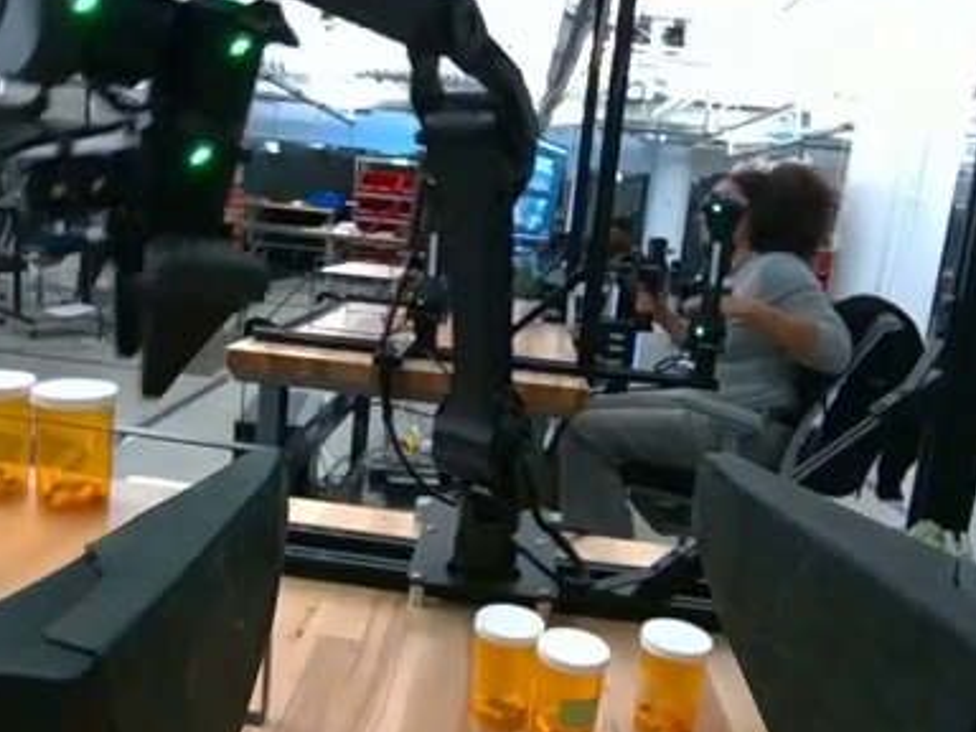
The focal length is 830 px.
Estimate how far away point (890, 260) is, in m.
4.513
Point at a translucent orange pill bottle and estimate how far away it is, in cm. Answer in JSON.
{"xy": [509, 626], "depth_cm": 54.0}
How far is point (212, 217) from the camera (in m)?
0.428
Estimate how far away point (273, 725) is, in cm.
52.1
